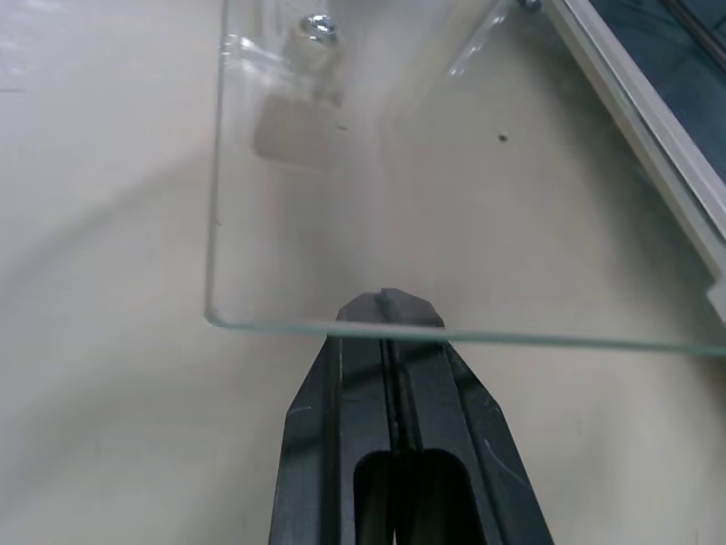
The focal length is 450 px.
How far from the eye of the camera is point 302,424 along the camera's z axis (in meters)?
0.06

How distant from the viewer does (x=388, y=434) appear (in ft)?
0.20

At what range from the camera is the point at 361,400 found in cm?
6.4

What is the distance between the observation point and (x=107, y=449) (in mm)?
98

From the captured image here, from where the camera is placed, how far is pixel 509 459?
0.197 ft

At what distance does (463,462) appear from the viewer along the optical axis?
0.06 metres

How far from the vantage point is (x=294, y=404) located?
0.215 ft
